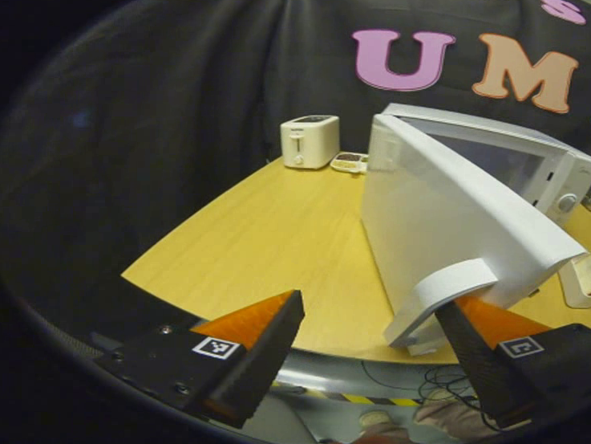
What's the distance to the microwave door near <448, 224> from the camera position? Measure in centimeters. ~14.9 centimeters
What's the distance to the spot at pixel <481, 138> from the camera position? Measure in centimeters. ~28.2 centimeters
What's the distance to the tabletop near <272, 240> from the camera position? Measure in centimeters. ~42.7 centimeters
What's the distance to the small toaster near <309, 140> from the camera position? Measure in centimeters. ~62.5 centimeters
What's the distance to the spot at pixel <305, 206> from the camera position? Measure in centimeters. ~52.1 centimeters
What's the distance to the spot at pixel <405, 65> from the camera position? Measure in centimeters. ~56.8 centimeters
